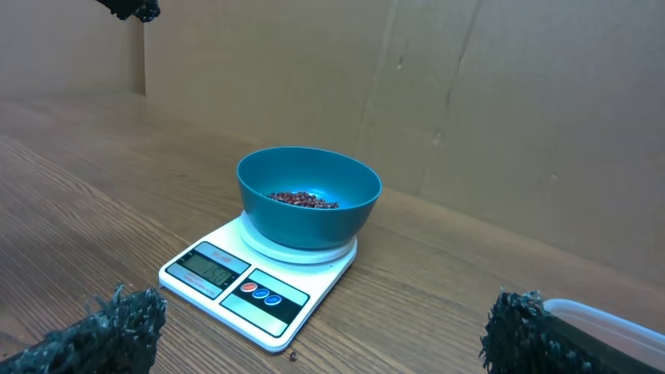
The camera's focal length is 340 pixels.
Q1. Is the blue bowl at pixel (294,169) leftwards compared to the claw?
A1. Yes

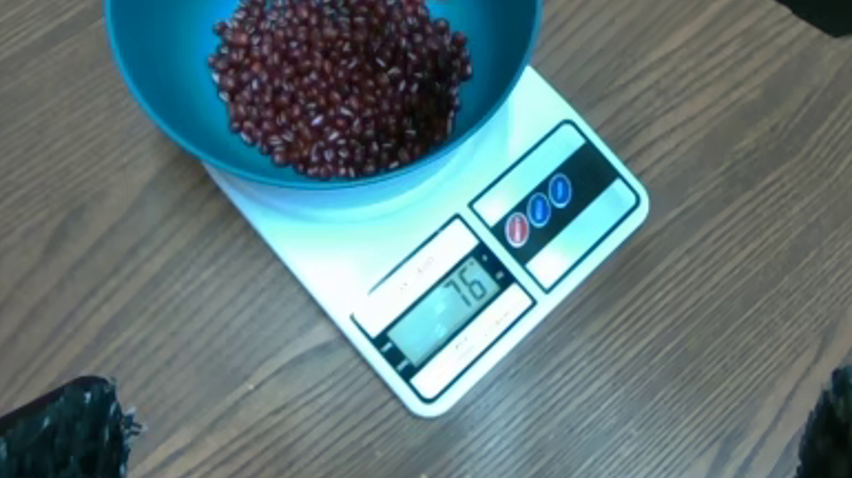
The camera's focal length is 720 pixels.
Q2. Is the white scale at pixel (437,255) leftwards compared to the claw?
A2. Yes

